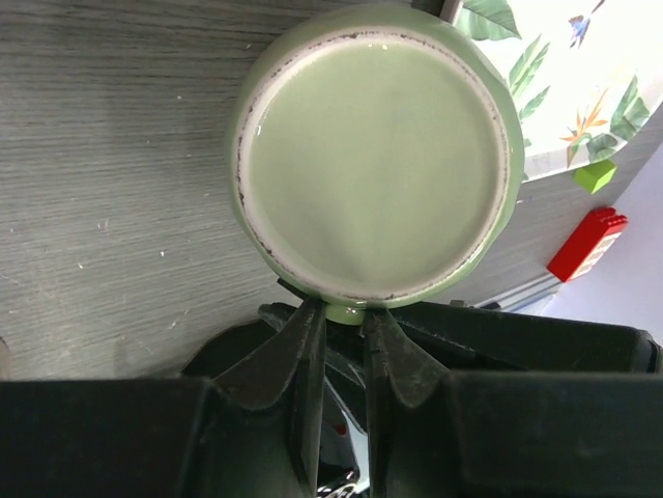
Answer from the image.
From where this photo was taken, how far away is the point at (x=117, y=335)? Answer in mm. Number only. 238
How much distance separates the camera from the point at (x=541, y=221)? Answer in mm. Number only. 475
Which is nearer to us in this shot, the point at (x=99, y=289) or the point at (x=180, y=295)? point at (x=99, y=289)
checking depth order, the point at (x=617, y=244) or the point at (x=318, y=330) nearer the camera? point at (x=318, y=330)
